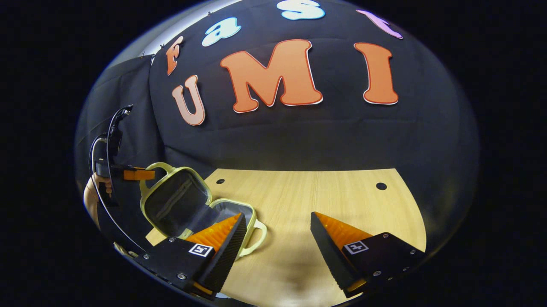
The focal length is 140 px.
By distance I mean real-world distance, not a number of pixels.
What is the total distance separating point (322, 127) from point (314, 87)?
18.0 cm

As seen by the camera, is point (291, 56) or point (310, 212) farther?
point (310, 212)

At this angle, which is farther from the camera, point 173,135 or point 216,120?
point 173,135

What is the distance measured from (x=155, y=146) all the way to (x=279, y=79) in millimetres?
941

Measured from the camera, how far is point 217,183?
0.720 meters

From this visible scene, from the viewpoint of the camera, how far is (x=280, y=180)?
663 mm

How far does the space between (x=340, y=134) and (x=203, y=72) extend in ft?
2.228

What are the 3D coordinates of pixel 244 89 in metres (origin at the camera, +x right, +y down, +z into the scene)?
(-0.116, -0.304, 0.470)

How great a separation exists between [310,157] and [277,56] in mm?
497

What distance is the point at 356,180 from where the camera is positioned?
0.550 metres

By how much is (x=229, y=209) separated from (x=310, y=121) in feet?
1.686

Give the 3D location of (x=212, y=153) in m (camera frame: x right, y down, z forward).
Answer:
(-0.363, -0.026, 0.759)

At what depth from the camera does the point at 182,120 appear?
2.135 ft

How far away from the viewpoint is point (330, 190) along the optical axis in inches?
21.13

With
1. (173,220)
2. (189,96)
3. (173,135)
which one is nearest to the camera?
(173,220)

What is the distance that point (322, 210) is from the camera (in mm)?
453

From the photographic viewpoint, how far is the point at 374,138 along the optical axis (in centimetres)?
46.1

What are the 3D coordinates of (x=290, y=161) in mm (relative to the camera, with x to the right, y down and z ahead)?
(79, 21, 659)

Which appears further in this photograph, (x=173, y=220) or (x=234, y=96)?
(x=234, y=96)

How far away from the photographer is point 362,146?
50.5 cm

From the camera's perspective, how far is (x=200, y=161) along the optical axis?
2.769 feet

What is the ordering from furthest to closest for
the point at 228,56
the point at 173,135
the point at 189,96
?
the point at 173,135, the point at 189,96, the point at 228,56

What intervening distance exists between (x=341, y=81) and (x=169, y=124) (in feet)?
3.256
